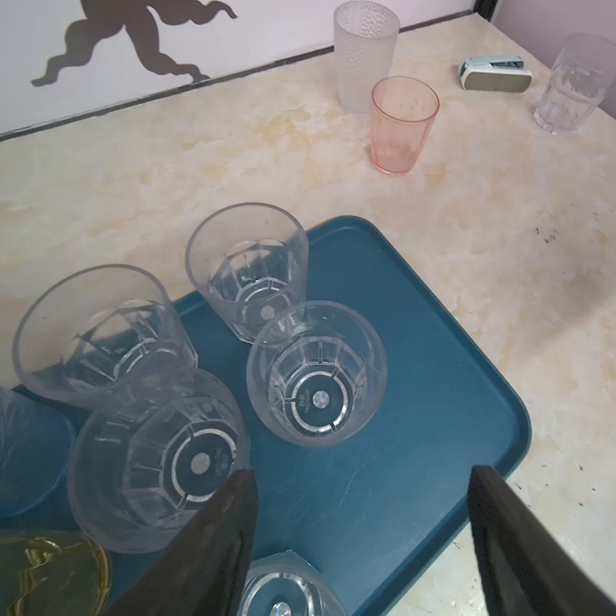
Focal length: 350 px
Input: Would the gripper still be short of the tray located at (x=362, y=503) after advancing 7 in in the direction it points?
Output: no
